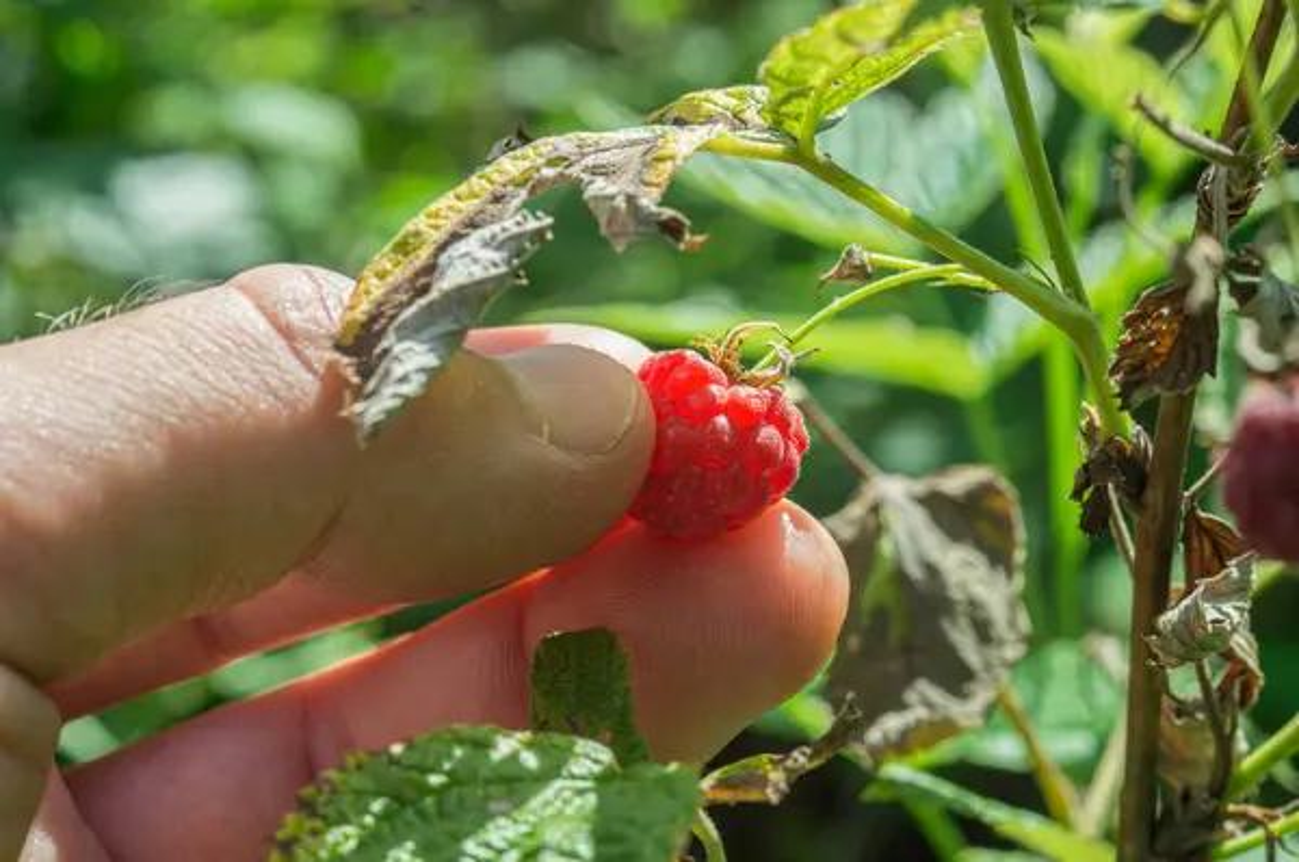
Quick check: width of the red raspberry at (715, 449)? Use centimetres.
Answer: Approximately 1.6 centimetres.
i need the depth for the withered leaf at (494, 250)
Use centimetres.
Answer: Approximately 24.4 centimetres.
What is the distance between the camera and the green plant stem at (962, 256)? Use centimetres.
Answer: Approximately 25.7 centimetres.
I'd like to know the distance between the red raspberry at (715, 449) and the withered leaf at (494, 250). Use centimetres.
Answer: Approximately 5.3 centimetres.
